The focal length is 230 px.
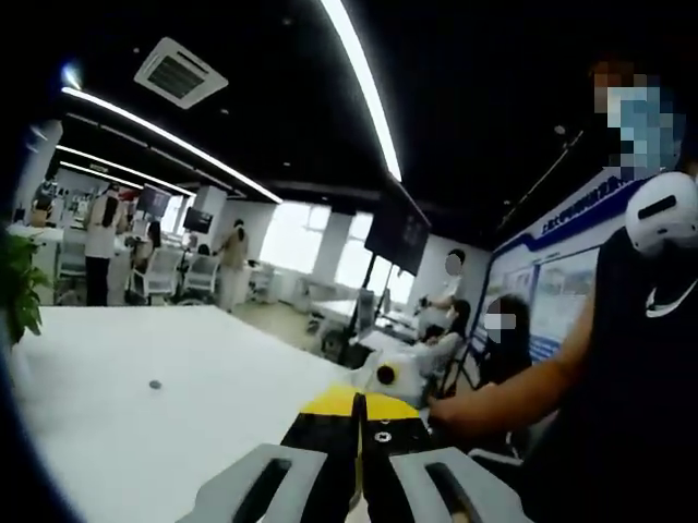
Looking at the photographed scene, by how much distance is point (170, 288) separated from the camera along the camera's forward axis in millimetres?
2006

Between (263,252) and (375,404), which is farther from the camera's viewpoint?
(263,252)

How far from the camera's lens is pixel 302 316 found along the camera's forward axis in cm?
444.5

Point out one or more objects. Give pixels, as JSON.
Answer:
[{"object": "black shirt", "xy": [632, 392]}, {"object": "white tabletop", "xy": [164, 436]}]

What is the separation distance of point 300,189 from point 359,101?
2.660 m

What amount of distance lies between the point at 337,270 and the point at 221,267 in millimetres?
2399

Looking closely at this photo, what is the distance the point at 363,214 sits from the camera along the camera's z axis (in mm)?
4925

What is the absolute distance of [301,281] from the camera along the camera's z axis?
189.76 inches

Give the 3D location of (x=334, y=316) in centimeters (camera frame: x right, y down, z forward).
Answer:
(-26.7, 33.3, 230.5)

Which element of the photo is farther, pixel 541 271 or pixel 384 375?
pixel 541 271

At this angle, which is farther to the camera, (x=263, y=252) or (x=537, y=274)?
(x=263, y=252)

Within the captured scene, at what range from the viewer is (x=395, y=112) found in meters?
1.850

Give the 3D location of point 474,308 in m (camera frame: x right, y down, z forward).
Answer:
(2.149, 0.478, 3.965)

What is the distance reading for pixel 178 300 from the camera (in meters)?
2.513

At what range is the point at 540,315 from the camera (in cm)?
166.4

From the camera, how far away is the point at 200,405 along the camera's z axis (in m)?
0.390

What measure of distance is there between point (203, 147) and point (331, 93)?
2564 millimetres

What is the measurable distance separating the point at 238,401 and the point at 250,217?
18.916 ft
